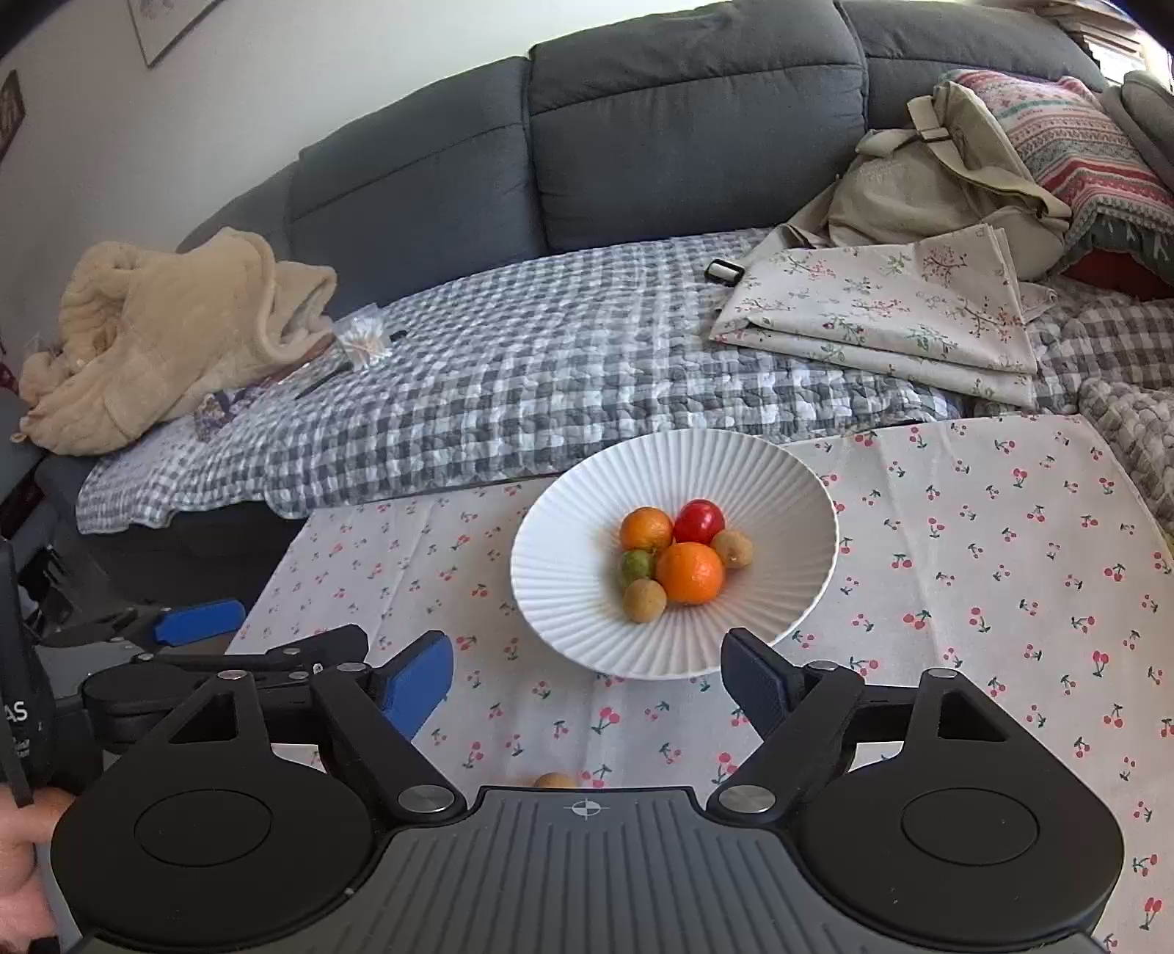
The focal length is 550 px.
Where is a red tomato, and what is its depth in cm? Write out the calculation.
Pixel: (699, 518)
Endpoints: (674, 520), (725, 523)
Span in pixels = √((725 - 674)² + (523 - 520)²) = 51 px
Actual span ≈ 3.4 cm
Depth = focal length × actual span / span in pixels = 550 × 3.4 / 51 = 36.7 cm
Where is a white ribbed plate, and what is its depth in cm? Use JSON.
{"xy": [579, 580], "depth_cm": 36.7}
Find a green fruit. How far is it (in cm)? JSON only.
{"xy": [635, 567], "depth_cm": 35.2}
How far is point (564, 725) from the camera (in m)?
0.31
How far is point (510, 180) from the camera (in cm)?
85.1
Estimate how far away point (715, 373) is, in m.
0.46
